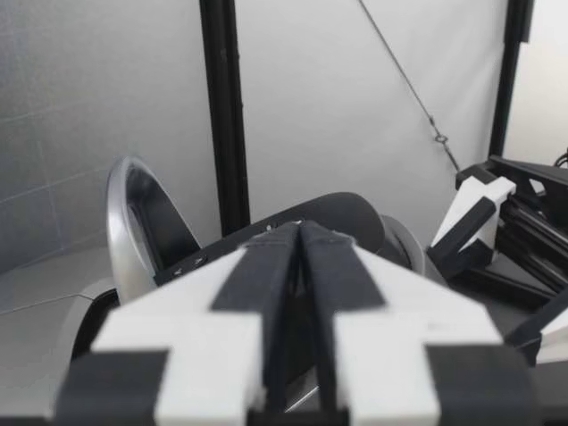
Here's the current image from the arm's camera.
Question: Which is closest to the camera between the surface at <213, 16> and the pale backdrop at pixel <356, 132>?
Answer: surface at <213, 16>

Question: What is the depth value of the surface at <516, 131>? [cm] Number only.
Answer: 84.2

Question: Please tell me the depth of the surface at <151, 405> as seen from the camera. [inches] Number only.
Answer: 2.1

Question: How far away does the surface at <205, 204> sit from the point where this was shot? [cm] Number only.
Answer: 48.8

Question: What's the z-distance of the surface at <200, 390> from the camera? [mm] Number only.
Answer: 55

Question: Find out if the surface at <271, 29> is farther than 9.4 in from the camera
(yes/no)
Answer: yes

